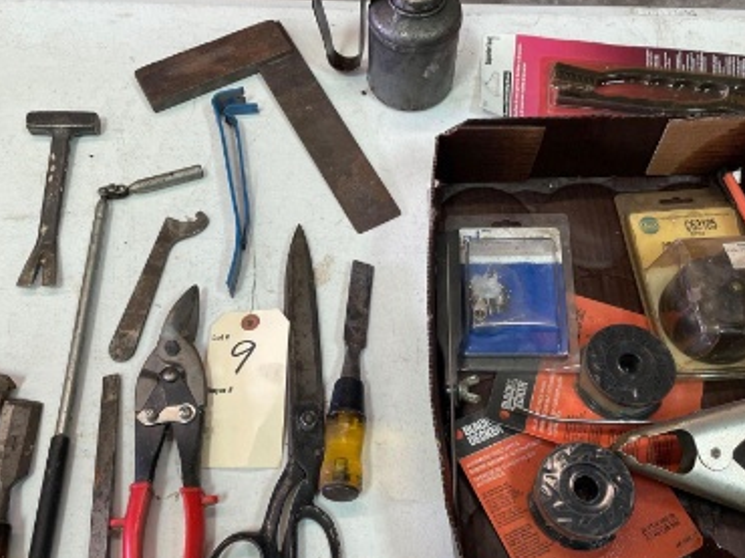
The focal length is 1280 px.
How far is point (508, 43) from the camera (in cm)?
112.0
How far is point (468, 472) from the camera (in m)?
0.910
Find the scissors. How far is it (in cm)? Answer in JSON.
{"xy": [290, 478], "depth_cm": 91.3}
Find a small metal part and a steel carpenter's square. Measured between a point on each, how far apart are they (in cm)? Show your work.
Small metal part: pixel (101, 528), depth ~ 89.6 cm
Steel carpenter's square: pixel (292, 103), depth ~ 109.5 cm
Gap across the image ~ 34.8 cm
Depth gap = 109.5 - 89.6 = 19.9 cm
Straight-line distance = sqrt(gap across the image**2 + depth gap**2) = sqrt(34.8**2 + 19.9**2) = 40.1 cm
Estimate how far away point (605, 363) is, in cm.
92.4
